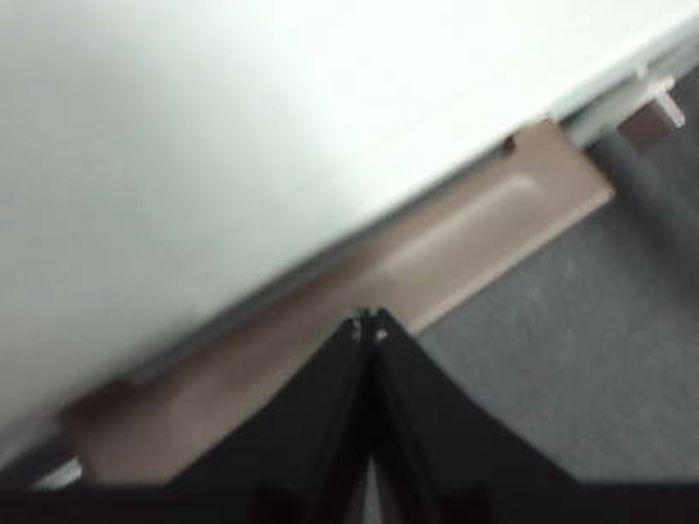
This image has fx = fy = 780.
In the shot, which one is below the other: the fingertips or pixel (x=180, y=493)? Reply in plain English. Pixel (x=180, y=493) appears below the fingertips in the shot.
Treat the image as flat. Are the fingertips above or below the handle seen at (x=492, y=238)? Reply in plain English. The fingertips appear below the handle seen at (x=492, y=238) in the image.
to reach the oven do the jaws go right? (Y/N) N
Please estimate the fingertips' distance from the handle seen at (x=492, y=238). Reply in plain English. Close to 69 millimetres.
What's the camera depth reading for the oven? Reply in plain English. 180 millimetres, roughly.
